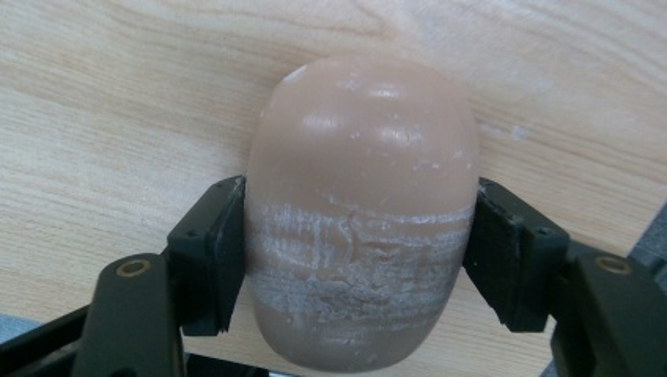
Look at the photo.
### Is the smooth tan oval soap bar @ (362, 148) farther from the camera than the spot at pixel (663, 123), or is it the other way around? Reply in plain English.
That's the spot at pixel (663, 123).

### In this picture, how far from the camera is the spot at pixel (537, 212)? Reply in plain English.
7.6 cm from the camera.

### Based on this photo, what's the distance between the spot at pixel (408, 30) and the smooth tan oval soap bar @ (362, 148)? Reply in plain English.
About 4.0 cm.

